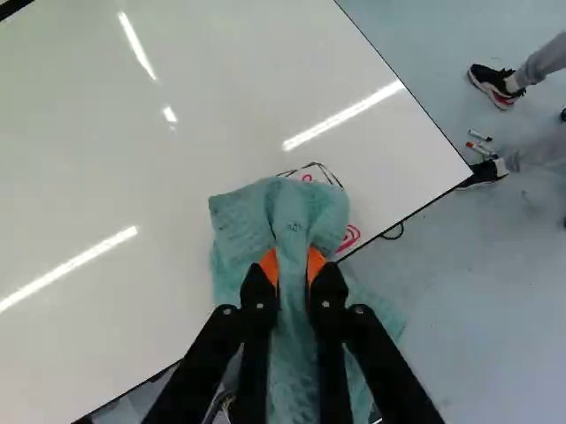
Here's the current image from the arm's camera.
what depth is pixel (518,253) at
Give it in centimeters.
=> ~100.6 cm
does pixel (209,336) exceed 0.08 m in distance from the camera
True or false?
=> True
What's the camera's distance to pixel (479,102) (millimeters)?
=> ~1148 mm
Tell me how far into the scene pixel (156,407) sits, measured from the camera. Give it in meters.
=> ~0.079 m
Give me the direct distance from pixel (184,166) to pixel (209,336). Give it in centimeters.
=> ~21.5 cm
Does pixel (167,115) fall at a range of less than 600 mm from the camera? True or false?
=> True
